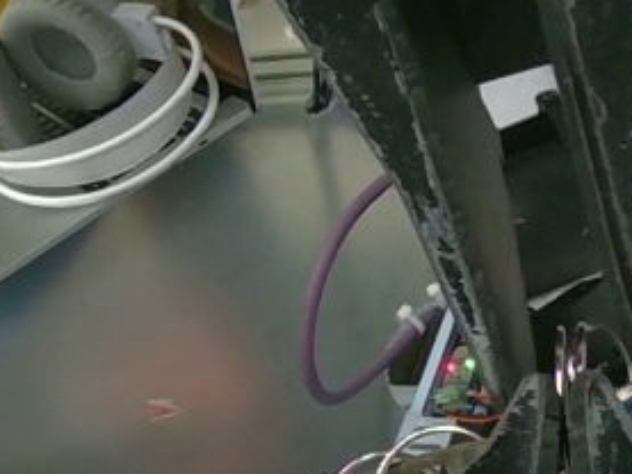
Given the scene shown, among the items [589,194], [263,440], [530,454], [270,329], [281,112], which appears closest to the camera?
[530,454]

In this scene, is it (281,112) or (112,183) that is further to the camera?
(281,112)

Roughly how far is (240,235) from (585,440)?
1.956 feet

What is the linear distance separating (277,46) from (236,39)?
0.03 metres

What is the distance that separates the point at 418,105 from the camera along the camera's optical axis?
0.15 m

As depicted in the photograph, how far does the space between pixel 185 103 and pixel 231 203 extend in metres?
0.10

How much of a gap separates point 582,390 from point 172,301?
554mm

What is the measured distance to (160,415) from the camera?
592 mm

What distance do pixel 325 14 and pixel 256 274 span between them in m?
0.51

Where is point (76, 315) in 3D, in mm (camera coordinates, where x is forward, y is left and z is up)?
(694, 148, -52)

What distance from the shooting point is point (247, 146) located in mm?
784

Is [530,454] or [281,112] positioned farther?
[281,112]

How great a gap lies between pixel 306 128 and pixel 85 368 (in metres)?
0.24

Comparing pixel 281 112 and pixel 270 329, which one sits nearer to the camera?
pixel 270 329

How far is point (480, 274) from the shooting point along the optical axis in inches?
6.02

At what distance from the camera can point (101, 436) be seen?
59.8cm

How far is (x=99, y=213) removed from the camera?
762 millimetres

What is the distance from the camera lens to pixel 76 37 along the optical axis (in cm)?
83.0

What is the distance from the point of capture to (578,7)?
138 millimetres

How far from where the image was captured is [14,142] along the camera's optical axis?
0.79 meters

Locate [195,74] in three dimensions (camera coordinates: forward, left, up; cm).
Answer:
(75.5, 8.0, 11.6)

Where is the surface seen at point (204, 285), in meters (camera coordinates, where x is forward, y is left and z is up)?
(0.672, 0.067, -0.032)

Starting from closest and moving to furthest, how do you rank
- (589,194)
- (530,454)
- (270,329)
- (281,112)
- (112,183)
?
(530,454) < (589,194) < (270,329) < (112,183) < (281,112)
